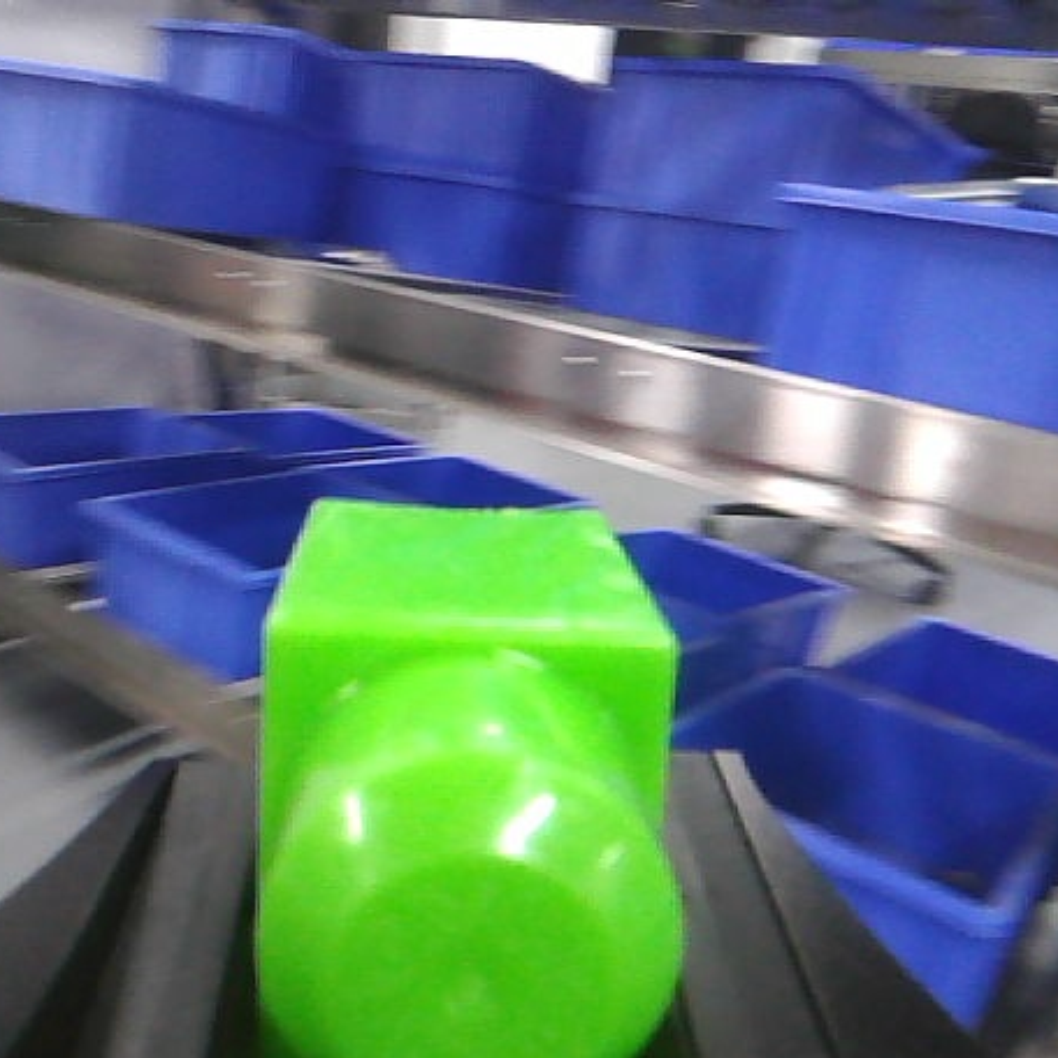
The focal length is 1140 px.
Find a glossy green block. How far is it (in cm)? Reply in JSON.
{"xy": [474, 910], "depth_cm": 7.7}
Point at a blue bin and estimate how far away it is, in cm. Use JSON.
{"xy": [931, 822], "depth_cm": 135.3}
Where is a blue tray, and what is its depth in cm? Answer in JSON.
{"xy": [56, 138], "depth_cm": 152.3}
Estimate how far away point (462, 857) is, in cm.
7.6
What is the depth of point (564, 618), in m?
0.093
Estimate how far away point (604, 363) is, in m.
1.034
